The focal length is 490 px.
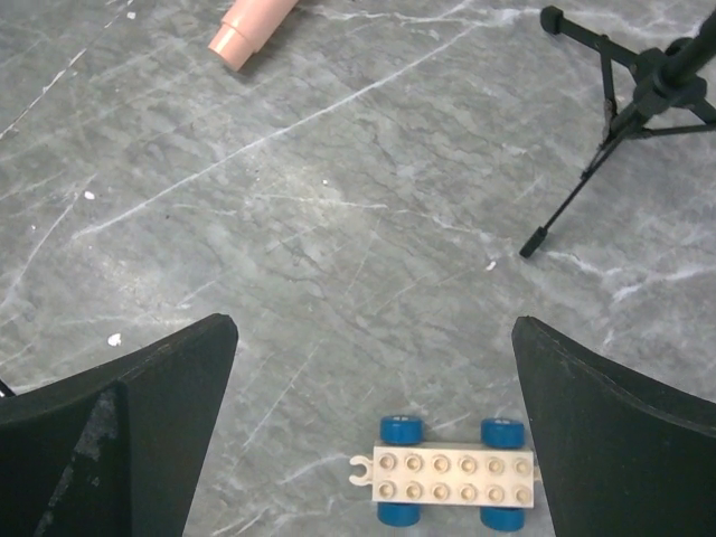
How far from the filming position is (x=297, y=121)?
354mm

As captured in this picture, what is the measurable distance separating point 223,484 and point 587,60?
0.39 meters

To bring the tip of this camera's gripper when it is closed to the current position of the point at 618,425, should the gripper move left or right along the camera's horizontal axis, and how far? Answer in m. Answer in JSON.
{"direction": "right", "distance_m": 0.040}

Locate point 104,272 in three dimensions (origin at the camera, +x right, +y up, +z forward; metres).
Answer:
(-0.178, -0.003, 0.353)

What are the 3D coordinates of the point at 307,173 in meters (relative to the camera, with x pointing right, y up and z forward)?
(-0.035, 0.067, 0.347)

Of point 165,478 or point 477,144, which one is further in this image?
point 477,144

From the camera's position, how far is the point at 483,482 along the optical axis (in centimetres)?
28.2

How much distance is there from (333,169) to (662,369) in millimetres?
260

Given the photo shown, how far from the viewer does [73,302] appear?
0.35 meters

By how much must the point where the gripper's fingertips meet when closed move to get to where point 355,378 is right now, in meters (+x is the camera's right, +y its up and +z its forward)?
(-0.005, -0.056, 0.176)

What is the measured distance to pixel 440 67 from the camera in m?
0.35

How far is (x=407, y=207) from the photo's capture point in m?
0.34

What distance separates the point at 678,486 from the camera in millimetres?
62

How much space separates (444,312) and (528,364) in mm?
195

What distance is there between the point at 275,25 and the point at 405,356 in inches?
9.87

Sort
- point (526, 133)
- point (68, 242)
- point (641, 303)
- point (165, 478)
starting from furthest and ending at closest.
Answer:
point (68, 242), point (526, 133), point (641, 303), point (165, 478)

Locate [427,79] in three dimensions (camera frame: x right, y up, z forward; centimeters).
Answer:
(5.1, 13.7, 34.8)

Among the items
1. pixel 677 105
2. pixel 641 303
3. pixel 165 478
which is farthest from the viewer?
pixel 641 303

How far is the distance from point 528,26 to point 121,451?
1.217ft

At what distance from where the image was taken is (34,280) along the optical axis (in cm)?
35.8

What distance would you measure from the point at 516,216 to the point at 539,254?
1.21 inches

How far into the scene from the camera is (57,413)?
0.251 ft

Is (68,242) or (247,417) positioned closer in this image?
(247,417)

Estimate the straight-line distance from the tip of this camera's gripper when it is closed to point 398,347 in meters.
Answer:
0.18

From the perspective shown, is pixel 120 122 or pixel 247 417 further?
pixel 120 122

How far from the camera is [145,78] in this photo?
0.37 meters

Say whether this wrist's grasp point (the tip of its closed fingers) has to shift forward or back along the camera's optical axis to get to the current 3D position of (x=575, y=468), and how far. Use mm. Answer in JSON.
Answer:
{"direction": "back", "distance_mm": 52}
